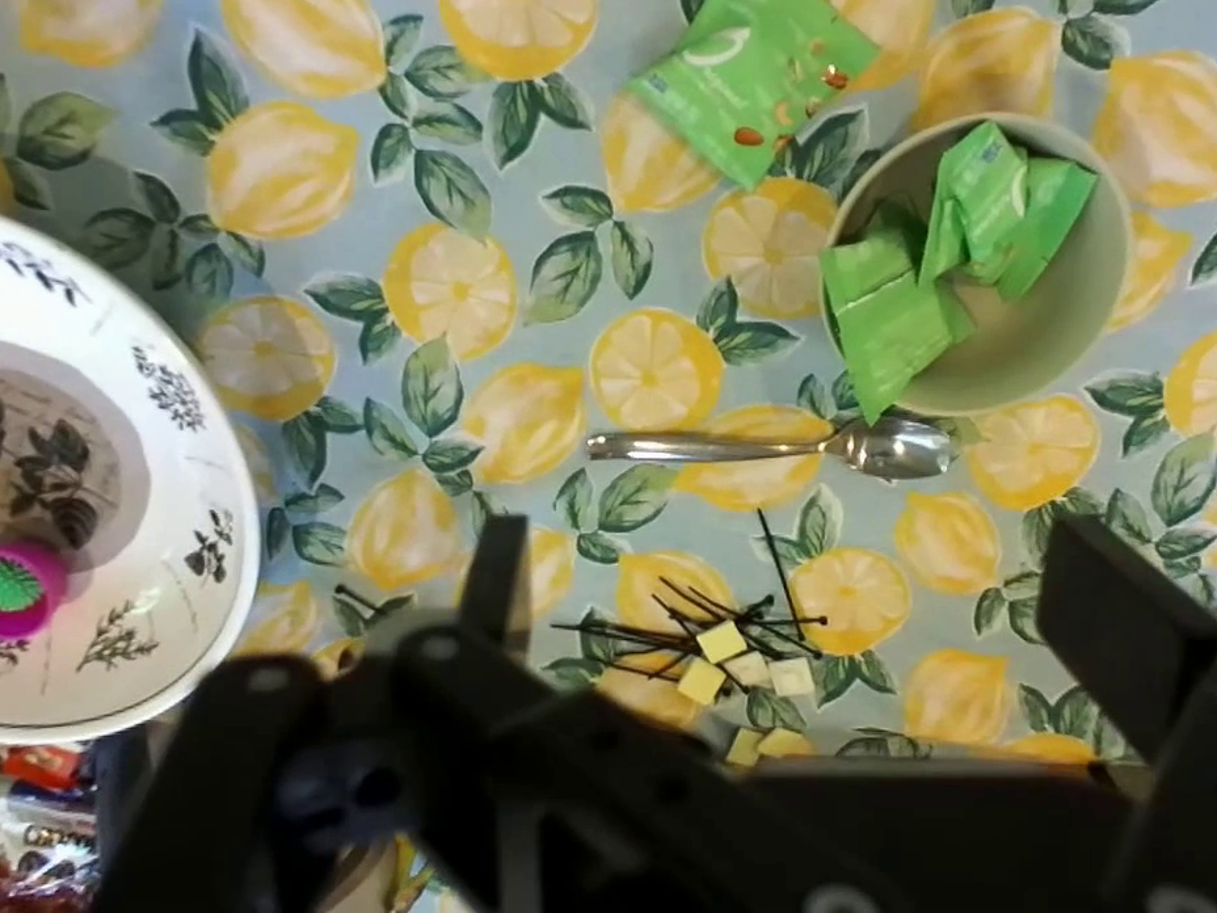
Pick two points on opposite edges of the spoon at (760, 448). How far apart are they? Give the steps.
Actual size: about 20.8 cm
Opposite edges: (585, 448), (951, 448)
Size in the image = 951 - 585 = 366 px
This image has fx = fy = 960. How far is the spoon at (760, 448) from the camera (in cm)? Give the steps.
Distance from the camera = focal length * actual size / size in the image = 960 * 20.8 / 366 = 54.6 cm
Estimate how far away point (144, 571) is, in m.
0.597
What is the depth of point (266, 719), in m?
0.101
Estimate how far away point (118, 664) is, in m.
0.593
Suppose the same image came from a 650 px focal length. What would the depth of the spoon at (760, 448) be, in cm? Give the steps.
Distance from the camera = focal length * actual size / size in the image = 650 * 20.8 / 366 = 36.9 cm
